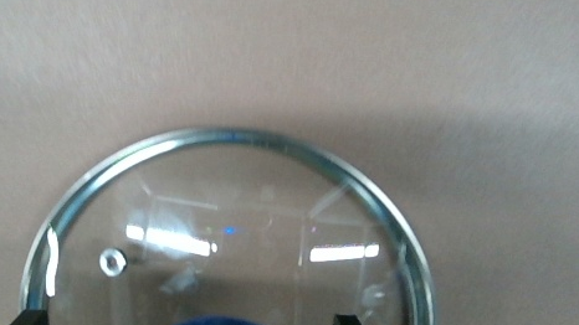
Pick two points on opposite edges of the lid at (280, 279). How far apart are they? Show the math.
Real size ≈ 16.9 cm
Opposite edges: (23, 304), (426, 266)
Size in pixels = √((426 - 23)² + (304 - 266)²) = 405 px
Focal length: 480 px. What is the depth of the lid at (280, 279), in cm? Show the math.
Distance from the camera = focal length × real size / size in pixels = 480 × 16.9 / 405 = 20.0 cm
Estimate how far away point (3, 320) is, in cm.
20.7
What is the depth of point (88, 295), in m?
0.203
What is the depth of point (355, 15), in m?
0.187
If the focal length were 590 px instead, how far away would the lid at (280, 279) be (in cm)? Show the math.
Distance from the camera = focal length × real size / size in pixels = 590 × 16.9 / 405 = 24.6 cm
